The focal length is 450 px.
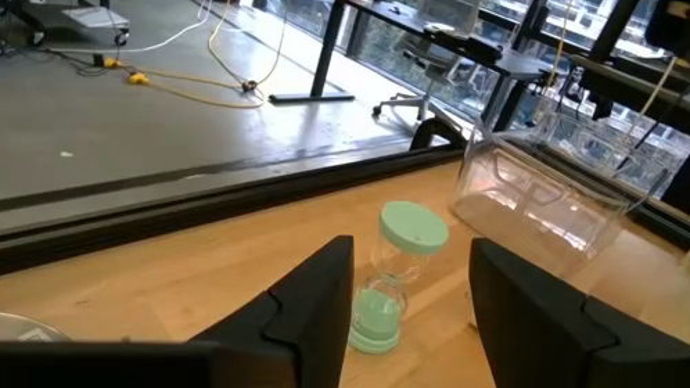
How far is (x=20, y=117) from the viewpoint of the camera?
2.004 metres

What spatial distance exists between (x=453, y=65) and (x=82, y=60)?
2218 mm

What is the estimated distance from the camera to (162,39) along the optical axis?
338.6cm

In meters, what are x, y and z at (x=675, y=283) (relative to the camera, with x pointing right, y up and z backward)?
(0.393, -0.107, -0.513)

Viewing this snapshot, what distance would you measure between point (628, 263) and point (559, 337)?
561 millimetres

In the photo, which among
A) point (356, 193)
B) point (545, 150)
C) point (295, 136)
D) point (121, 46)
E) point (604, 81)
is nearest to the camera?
point (356, 193)

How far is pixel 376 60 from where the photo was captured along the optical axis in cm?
393.5

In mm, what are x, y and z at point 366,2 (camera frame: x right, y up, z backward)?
(120, 1070, -2454)

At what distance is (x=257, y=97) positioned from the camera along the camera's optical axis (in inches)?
114.91

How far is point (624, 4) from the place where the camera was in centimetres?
102.4

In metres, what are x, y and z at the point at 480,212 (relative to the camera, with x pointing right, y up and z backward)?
(0.146, -0.020, -0.478)

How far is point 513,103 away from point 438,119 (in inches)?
67.48

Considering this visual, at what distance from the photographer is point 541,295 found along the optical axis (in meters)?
0.073

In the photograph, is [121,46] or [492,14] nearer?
[121,46]

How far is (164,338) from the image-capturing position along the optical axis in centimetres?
27.8

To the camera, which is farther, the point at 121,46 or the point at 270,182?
the point at 121,46

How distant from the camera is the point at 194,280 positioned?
323mm

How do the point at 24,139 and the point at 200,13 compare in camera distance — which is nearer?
the point at 24,139

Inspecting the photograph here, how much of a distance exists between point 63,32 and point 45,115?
109.5cm

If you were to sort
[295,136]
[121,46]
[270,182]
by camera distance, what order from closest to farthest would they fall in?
[270,182] < [295,136] < [121,46]

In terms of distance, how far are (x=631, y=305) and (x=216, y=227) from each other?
1.364 ft

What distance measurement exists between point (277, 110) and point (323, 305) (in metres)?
2.870

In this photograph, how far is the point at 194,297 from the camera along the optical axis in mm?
310
